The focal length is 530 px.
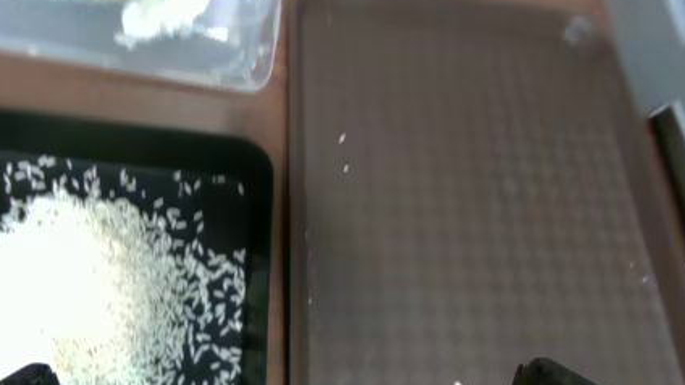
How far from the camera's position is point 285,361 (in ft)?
1.040

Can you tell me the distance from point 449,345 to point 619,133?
255 mm

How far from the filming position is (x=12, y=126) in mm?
304

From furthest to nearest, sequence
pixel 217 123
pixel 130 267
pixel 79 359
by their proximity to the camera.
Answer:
pixel 217 123 > pixel 130 267 > pixel 79 359

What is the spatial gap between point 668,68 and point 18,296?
0.524 m

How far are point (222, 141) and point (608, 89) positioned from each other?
14.03 inches

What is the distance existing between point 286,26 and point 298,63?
40 millimetres

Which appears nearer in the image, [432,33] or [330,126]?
[330,126]

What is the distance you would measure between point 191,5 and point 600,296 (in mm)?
348

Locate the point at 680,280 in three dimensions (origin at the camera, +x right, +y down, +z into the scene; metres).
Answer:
(0.254, 0.067, 0.422)

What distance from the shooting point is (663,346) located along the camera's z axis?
39.8 centimetres

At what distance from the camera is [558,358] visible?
14.56 inches

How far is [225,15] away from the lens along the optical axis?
32.3 cm

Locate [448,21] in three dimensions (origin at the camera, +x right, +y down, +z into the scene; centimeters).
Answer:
(9.1, -14.9, 47.5)

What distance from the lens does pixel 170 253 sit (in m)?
0.321

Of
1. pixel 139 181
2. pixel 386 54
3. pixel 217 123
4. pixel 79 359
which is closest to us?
pixel 79 359

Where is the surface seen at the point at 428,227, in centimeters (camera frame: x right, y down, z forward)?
(6.0, 2.5, 38.4)

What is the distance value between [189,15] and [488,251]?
0.261 meters

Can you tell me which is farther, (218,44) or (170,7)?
(218,44)

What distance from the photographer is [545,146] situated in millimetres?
447

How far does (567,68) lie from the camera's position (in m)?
0.492

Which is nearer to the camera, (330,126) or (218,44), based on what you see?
(218,44)

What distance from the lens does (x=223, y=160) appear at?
34.5 centimetres
